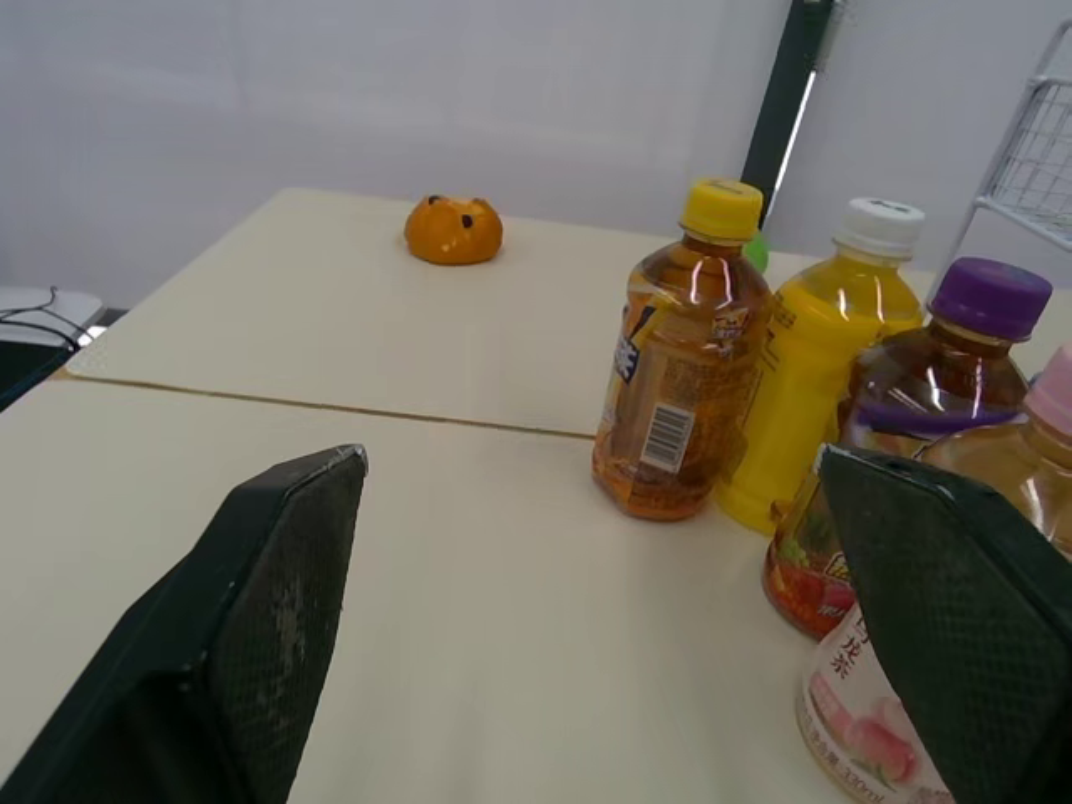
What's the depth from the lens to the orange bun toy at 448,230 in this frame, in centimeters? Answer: Its depth is about 55 centimeters.
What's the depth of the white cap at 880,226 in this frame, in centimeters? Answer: Its depth is about 25 centimeters.
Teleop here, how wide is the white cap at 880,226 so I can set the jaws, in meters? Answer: I'd say 0.03 meters.
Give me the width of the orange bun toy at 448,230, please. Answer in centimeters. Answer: Close to 6 centimeters.
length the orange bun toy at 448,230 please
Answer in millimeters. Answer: 81 millimeters, roughly.
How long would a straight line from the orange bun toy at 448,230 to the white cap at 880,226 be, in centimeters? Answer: Roughly 37 centimeters.
